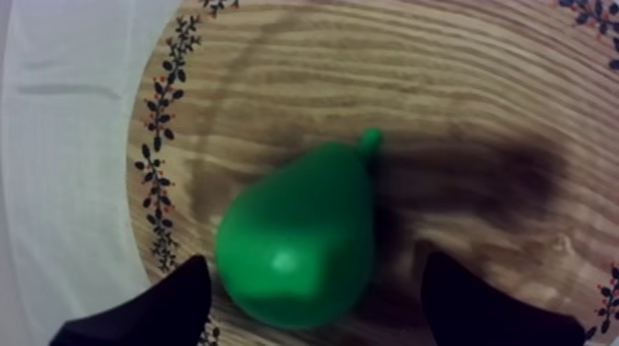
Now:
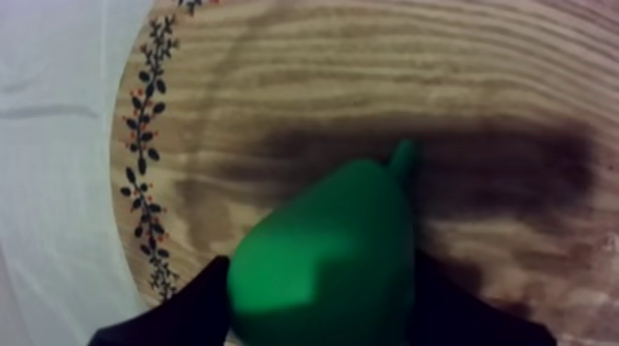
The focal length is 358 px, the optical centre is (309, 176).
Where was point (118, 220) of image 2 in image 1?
[129, 191]
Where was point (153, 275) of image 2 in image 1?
[155, 243]
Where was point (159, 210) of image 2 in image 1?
[169, 184]
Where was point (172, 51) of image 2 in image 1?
[194, 46]
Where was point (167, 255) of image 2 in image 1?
[170, 225]
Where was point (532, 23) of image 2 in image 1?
[500, 47]
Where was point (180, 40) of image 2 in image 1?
[202, 38]
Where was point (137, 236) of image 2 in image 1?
[145, 206]
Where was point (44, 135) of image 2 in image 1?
[64, 111]
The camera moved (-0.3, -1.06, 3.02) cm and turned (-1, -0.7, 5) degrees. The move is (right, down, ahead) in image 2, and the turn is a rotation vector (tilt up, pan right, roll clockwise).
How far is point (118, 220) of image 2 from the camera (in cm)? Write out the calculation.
Match in image 1: (129, 191)
Lens distortion: too large to triangulate
Depth by eye ≈ 19.8 cm
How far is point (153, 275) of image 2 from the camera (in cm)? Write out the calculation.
Match in image 1: (155, 243)
Lens distortion: too large to triangulate
Depth by eye ≈ 20.0 cm
